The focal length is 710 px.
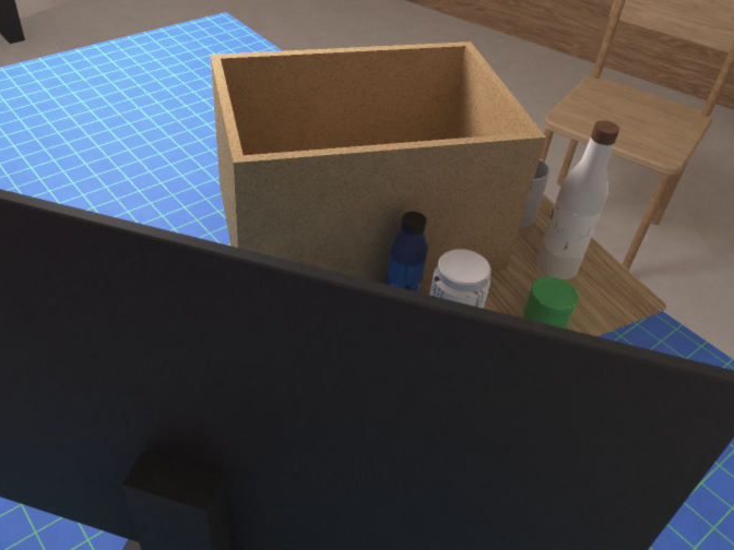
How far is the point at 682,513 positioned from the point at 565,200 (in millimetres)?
399

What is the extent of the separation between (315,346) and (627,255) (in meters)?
2.22

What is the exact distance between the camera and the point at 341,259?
0.93m

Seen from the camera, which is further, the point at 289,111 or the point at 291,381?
the point at 289,111

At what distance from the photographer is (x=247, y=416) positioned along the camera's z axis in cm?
38.9

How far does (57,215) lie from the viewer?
1.058ft

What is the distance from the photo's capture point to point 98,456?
1.541 feet

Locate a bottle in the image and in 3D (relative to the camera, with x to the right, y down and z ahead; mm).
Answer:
(409,253), at (51, -26, 875)

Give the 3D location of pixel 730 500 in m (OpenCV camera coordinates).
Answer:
(0.392, 0.243, 0.779)

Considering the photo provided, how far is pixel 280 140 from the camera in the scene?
1068 mm

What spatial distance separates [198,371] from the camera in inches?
14.72

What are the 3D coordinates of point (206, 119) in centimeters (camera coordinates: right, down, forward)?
(-28.4, -27.6, 125.0)

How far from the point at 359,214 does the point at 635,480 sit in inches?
23.08

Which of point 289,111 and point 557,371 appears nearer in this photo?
point 557,371

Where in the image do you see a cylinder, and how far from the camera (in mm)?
(551, 301), 912 mm

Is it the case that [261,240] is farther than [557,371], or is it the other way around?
[261,240]

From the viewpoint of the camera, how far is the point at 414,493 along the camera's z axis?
1.296ft

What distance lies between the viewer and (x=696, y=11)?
2.22 metres

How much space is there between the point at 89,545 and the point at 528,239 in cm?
72.0
